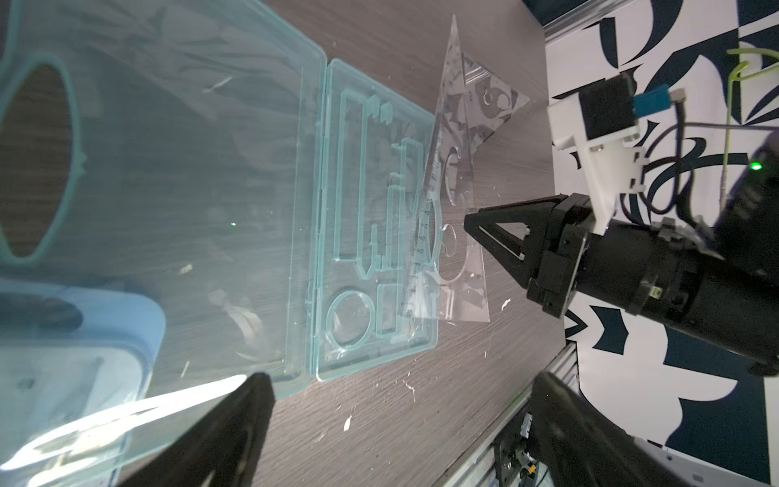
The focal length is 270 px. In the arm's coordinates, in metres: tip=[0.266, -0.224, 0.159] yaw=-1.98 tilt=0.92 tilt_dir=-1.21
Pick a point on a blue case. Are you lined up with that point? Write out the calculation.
Blue case: at (85, 329)
Spot straight below the gripper: (259, 329)
Offset right in the image ≈ -0.086 m
Offset up in the image ≈ 0.012 m
Image right, in the arm's axes = (cos(yaw), sin(yaw)) = (cos(-1.98), sin(-1.98)) = (-0.398, -0.917)
Image up, in the arm's axes = (-sin(yaw), cos(yaw)) = (0.917, -0.398)
Move = offset right × image right + offset up × image up = -0.086 × (-0.398, -0.917) + 0.012 × (0.917, -0.398) = (0.045, 0.074) m
Target = tip + move = (0.266, -0.224) + (0.045, 0.074) = (0.311, -0.150) m
Length of the move = √(0.045² + 0.074²) = 0.087 m
Lined up (within 0.02 m)? 0.087 ≥ 0.02, so no
